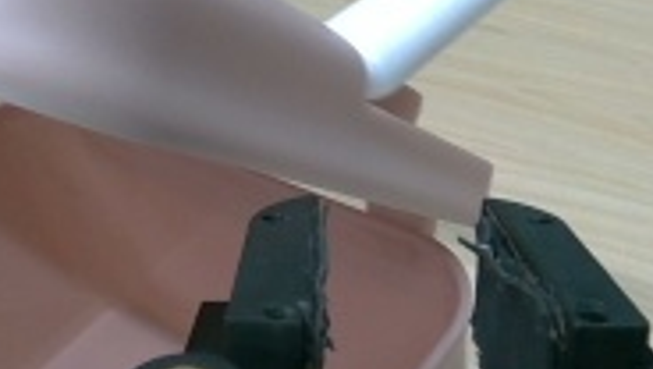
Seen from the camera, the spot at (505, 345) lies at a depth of 8.8 centimeters.
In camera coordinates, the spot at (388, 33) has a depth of 14.7 centimeters.
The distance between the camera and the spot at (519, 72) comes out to 48.2 centimeters.
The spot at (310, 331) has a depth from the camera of 7.5 centimeters.
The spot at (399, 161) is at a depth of 15.2 centimeters.
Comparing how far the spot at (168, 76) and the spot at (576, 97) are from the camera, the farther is the spot at (576, 97).
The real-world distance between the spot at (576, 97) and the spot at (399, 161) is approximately 33.4 centimeters.
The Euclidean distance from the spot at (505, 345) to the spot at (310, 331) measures 2.6 centimeters.
